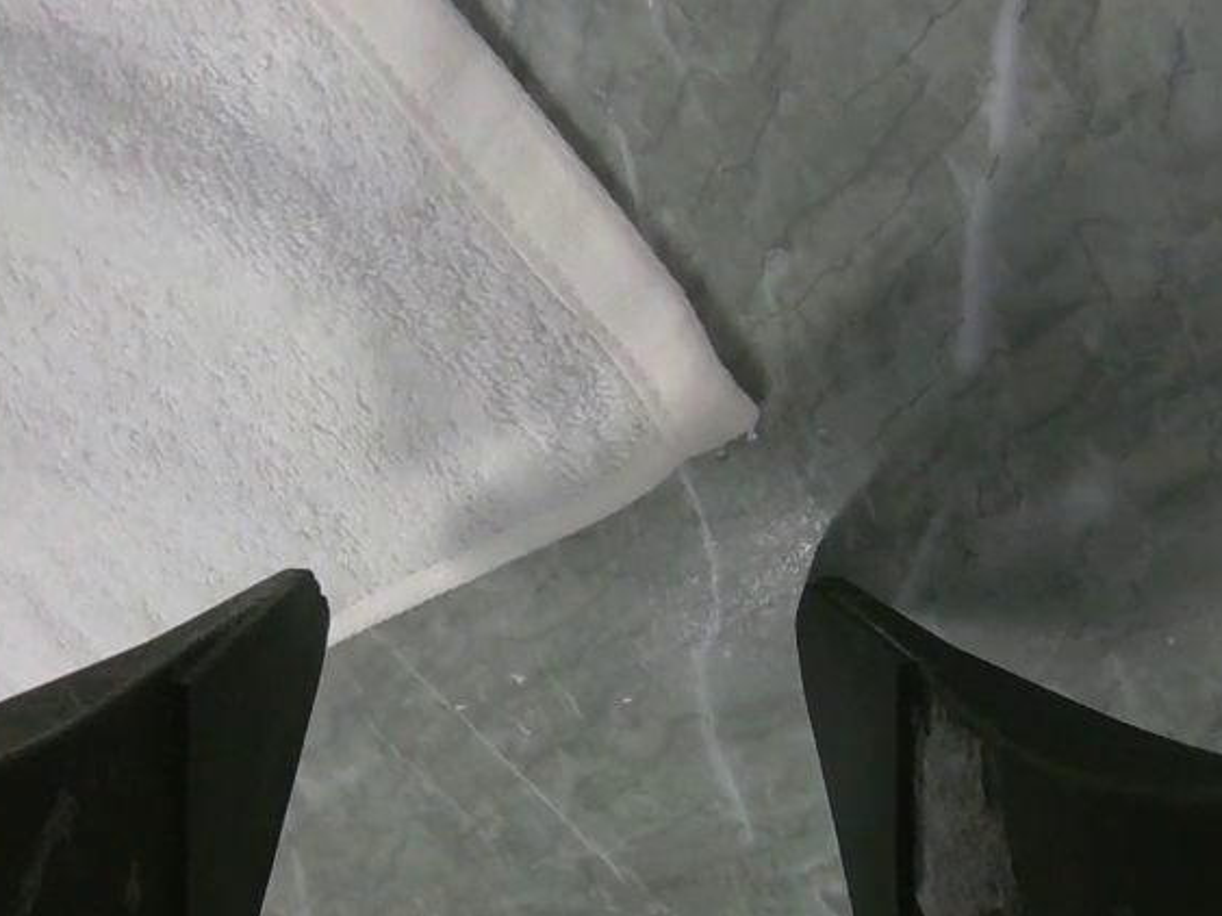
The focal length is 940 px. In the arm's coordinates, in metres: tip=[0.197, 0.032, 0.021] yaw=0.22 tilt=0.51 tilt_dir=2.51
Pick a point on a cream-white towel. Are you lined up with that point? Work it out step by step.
Cream-white towel: at (168, 298)
Where the gripper would land: (596, 545)
Gap right in the image ≈ -0.081 m
Gap up in the image ≈ 0.037 m
Image right, in the arm's axes = (cos(yaw), sin(yaw)) = (cos(0.22), sin(0.22)) = (0.976, 0.218)
Image up, in the arm's axes = (-sin(yaw), cos(yaw)) = (-0.218, 0.976)
Move = gap right · image right + gap up · image up = -0.081 · (0.976, 0.218) + 0.037 · (-0.218, 0.976) = (-0.087, 0.018) m
Goal = tip + move = (0.197, 0.032) + (-0.087, 0.018) = (0.110, 0.050) m
Length of the move = √((-0.087)² + 0.018²) = 0.089 m
Lined up (within 0.02 m)? 0.089 ≥ 0.02, so no
